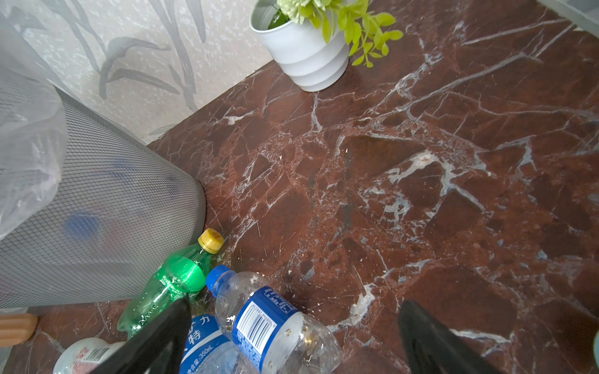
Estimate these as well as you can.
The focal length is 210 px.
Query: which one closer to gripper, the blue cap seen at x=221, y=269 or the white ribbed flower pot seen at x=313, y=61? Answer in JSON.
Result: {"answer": "blue cap"}
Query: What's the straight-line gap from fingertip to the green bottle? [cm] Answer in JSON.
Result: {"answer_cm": 22.1}
